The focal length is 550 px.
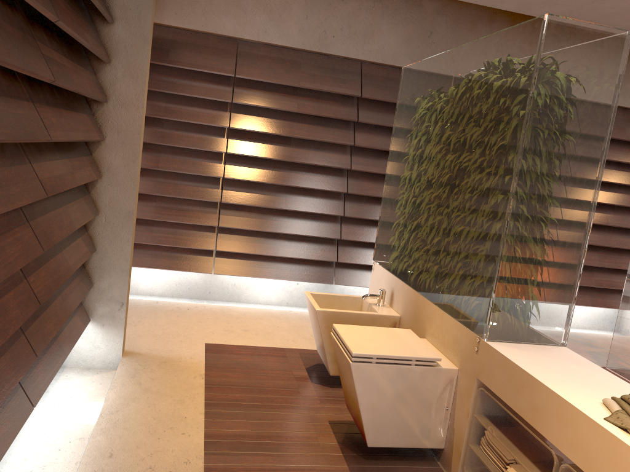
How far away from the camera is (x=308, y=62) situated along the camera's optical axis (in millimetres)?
4239

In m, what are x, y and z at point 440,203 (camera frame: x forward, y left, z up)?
(2.57, -0.59, 0.16)

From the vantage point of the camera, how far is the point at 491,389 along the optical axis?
1994 mm

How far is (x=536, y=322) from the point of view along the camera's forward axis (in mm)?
2099

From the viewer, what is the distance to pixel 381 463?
2253 millimetres

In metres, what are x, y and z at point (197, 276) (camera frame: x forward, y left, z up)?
(4.42, 0.95, -0.33)

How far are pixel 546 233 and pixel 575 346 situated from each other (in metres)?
2.76

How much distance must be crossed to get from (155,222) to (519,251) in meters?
2.94

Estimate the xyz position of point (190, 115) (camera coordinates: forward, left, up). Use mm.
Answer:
(4047, 924, 892)

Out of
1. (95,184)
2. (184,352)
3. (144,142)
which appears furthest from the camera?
(144,142)

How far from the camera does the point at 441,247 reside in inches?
99.2

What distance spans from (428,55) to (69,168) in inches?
122

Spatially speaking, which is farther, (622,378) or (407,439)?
(622,378)

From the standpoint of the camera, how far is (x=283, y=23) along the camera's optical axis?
4122mm

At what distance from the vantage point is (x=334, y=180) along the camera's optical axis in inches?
172

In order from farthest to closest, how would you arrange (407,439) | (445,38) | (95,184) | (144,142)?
(445,38), (144,142), (95,184), (407,439)

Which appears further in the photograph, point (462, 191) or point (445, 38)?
point (445, 38)

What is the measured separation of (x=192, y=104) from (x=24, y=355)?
2654mm

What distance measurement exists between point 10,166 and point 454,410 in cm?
185

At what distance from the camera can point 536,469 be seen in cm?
176

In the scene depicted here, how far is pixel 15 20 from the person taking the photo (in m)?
1.60

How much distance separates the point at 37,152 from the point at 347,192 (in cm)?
283

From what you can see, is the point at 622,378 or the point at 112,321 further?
the point at 622,378
